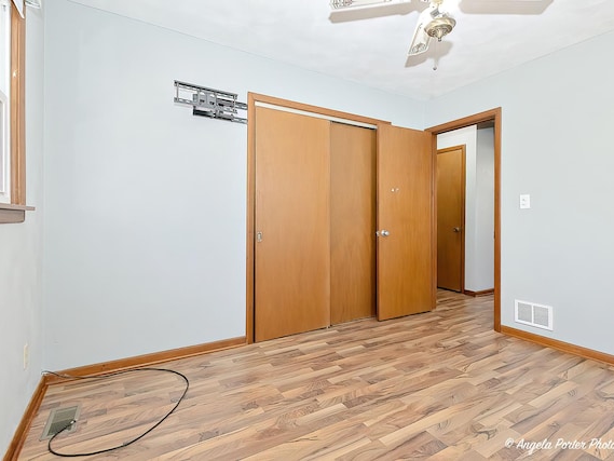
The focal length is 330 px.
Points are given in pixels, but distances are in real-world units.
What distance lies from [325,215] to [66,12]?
2390 mm

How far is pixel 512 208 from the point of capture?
10.00ft

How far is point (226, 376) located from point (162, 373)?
0.47 metres

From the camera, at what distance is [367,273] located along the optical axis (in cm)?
362

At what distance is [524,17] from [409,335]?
8.73 ft

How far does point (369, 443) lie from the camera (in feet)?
5.06

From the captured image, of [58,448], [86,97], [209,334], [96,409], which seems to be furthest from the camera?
[209,334]

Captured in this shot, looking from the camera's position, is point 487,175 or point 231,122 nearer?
point 231,122

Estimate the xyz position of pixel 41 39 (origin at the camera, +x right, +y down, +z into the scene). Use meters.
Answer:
(-1.63, -1.17, 2.06)

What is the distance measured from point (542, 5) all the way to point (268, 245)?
8.56ft

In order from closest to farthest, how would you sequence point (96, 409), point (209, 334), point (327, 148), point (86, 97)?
point (96, 409)
point (86, 97)
point (209, 334)
point (327, 148)

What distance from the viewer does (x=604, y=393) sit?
1.95 metres

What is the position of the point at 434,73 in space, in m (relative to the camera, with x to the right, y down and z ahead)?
(1.26, -1.54, 3.17)

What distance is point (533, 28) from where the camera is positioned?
7.82 feet

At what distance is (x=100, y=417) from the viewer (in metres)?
1.80

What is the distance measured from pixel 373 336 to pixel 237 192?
180cm

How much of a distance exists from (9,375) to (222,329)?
1.41 metres

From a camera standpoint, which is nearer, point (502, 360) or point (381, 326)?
point (502, 360)

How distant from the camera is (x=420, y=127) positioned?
3.90m

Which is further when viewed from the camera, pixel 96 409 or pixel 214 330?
pixel 214 330

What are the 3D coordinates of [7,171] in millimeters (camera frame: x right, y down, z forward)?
(-1383, -274, 1551)

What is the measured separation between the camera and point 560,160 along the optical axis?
2680 mm

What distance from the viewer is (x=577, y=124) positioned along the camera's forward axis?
257 centimetres
